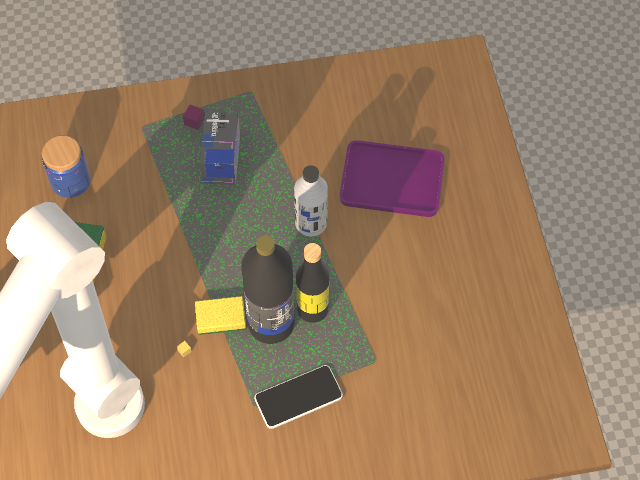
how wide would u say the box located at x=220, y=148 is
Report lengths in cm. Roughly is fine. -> 7 cm
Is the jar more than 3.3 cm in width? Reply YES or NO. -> YES
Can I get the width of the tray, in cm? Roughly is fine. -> 20 cm
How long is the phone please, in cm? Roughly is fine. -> 15 cm
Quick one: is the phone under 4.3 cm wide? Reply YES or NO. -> NO
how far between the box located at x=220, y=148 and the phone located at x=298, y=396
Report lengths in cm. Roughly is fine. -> 52 cm
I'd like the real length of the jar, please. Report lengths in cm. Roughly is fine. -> 13 cm
